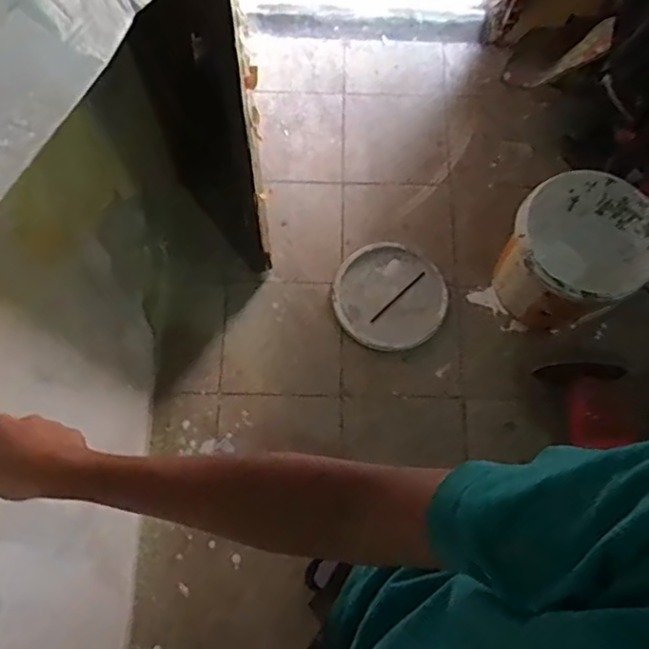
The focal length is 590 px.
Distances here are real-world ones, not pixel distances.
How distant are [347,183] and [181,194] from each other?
1.567 feet

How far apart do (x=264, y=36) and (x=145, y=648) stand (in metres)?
1.63

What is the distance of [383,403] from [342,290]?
12.27 inches

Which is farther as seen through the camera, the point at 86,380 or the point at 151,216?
the point at 151,216

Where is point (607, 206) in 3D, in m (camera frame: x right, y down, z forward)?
(0.680, -0.282, 1.415)

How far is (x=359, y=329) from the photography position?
1519 millimetres

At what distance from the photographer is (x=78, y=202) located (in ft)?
3.19

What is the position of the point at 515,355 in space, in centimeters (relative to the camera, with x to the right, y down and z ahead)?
(49.0, 7.9, 151.1)

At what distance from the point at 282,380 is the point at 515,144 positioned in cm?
98.5

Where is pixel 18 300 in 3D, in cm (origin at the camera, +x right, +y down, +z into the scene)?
(-40.2, -3.2, 77.4)

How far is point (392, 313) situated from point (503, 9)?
1.00 meters

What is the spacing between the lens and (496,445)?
4.594 feet

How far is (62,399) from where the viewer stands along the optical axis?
88.5cm

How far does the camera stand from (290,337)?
1.54 meters

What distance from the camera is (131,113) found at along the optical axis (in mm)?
1318

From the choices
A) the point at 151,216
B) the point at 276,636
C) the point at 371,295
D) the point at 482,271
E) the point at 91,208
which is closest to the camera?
the point at 91,208

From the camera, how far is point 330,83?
1756 millimetres

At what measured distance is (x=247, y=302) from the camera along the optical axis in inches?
62.29

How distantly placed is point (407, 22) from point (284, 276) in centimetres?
97.0

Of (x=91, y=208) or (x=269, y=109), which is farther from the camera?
(x=269, y=109)

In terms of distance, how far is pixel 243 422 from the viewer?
57.52 inches

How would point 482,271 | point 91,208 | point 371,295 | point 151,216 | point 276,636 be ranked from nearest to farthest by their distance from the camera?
1. point 91,208
2. point 276,636
3. point 151,216
4. point 371,295
5. point 482,271

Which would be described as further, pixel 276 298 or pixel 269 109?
pixel 269 109
